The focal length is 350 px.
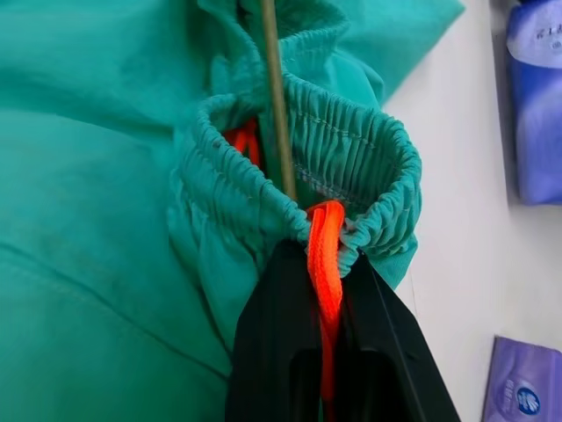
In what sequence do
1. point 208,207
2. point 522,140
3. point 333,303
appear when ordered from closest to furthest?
point 333,303, point 208,207, point 522,140

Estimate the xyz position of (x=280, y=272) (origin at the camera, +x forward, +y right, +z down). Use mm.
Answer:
(68, 1, 12)

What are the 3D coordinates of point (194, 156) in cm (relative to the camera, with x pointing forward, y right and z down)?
(9.3, -2.2, -1.5)

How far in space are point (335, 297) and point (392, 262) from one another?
3.2 cm

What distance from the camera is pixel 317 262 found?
0.07 m

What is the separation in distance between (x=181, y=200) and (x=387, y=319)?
6.6cm

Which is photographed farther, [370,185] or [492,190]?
[492,190]

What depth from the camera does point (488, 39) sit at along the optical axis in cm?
42.8

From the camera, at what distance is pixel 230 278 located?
93mm

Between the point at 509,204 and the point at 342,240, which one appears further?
the point at 509,204

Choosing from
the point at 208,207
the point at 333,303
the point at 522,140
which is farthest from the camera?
the point at 522,140

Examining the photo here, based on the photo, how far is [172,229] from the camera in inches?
4.01

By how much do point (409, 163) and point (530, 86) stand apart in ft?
1.38

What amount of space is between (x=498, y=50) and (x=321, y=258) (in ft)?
1.67

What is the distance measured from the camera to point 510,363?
1.202 feet

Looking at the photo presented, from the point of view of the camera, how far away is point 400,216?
0.08 metres

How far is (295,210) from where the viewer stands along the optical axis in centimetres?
7.6

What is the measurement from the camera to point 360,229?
7.2 cm

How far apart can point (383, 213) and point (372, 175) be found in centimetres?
2.2

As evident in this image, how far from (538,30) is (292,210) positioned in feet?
1.52

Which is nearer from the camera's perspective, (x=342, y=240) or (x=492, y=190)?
(x=342, y=240)

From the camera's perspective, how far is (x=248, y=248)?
0.297 ft

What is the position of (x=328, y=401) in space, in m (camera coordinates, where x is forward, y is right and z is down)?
(0.066, 0.010, 0.037)
